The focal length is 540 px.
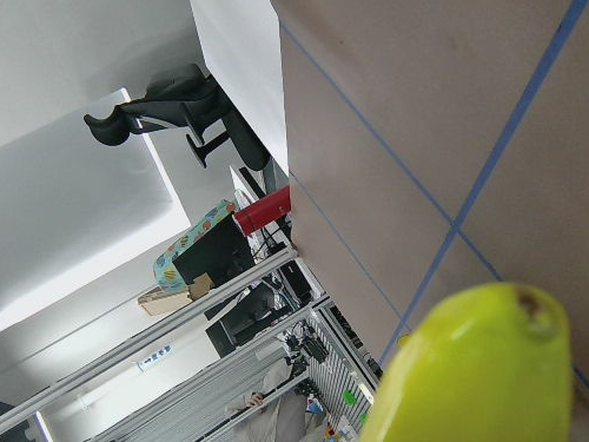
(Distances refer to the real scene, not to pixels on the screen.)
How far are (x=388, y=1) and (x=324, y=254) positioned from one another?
78.4 cm

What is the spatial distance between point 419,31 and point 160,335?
3.706ft

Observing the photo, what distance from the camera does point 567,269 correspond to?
500mm

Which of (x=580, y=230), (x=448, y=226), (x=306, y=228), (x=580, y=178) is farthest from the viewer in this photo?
(x=306, y=228)

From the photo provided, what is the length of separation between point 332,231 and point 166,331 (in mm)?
586

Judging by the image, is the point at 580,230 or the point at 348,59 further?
the point at 348,59

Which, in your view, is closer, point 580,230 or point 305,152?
point 580,230

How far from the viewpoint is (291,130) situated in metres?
1.012

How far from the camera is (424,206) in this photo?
0.694m

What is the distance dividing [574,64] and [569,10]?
38mm

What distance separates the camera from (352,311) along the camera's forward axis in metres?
1.318

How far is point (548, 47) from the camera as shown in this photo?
0.393 m

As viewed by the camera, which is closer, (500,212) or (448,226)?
(500,212)

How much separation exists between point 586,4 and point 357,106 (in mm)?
386

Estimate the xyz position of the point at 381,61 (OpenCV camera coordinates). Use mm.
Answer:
(97, -177, 609)

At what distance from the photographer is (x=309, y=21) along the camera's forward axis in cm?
71.6

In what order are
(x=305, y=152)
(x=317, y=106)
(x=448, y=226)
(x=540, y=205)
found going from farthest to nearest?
(x=305, y=152) > (x=317, y=106) > (x=448, y=226) > (x=540, y=205)

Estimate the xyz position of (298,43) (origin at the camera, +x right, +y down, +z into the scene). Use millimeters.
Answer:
(6, -252, 782)

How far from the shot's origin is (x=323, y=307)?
82.78 inches

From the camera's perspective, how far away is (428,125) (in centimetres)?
58.9

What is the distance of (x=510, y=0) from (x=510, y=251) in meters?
0.268

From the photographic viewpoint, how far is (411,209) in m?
0.730

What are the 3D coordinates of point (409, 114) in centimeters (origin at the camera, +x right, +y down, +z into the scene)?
(12.9, -11.9, 61.2)
